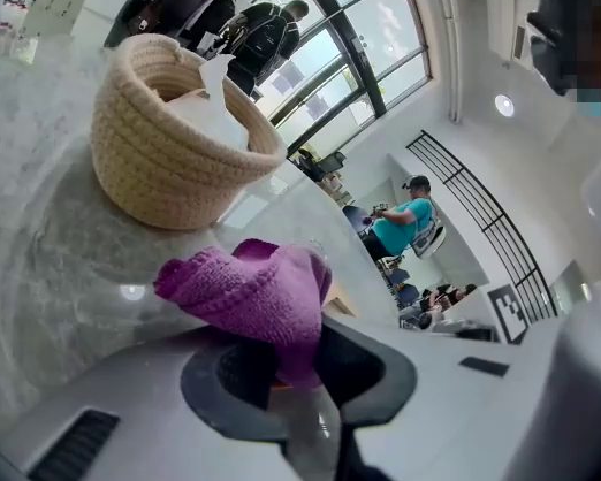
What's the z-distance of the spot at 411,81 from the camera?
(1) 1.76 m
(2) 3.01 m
2

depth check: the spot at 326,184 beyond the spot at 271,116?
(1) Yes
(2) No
1

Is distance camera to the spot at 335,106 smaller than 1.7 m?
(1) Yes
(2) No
2

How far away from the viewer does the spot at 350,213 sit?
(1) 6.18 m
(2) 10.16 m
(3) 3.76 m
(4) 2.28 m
4

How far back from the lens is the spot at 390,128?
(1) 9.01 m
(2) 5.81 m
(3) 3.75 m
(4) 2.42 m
3

